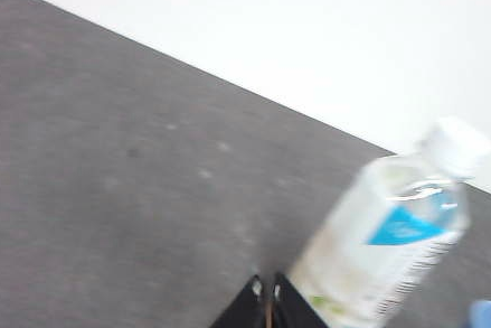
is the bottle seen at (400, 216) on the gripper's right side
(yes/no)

Yes

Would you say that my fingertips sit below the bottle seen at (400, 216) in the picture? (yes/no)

Yes

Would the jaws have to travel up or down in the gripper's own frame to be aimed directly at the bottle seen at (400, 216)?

Down

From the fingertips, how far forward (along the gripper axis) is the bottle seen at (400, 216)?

About 5.0 in

